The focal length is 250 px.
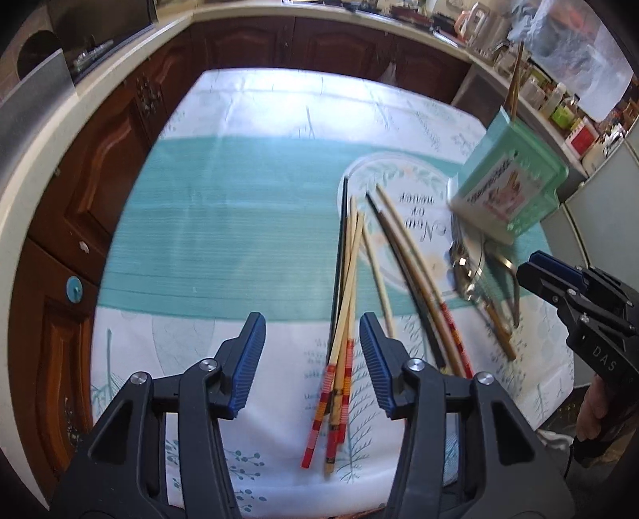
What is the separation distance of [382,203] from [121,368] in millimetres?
311

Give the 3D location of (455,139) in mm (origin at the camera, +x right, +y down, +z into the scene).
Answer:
(266, -212, 374)

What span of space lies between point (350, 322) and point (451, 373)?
11.7 cm

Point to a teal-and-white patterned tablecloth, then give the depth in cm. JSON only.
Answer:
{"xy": [240, 240], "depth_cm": 21.7}

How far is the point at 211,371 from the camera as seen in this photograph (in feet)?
0.234

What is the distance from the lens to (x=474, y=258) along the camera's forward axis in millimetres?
253

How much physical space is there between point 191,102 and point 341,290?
366mm

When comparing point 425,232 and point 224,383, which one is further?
point 425,232

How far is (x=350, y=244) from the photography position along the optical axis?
0.228m

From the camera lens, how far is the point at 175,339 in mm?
168

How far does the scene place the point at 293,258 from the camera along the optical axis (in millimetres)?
217

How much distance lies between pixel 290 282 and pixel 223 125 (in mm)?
236

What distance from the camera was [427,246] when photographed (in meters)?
0.247

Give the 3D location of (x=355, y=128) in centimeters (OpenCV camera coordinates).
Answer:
(6.0, -17.9, 32.2)

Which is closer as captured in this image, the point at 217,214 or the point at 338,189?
the point at 217,214

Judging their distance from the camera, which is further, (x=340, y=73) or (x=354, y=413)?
(x=340, y=73)

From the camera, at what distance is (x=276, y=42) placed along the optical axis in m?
0.595

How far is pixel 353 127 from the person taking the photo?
1.057ft
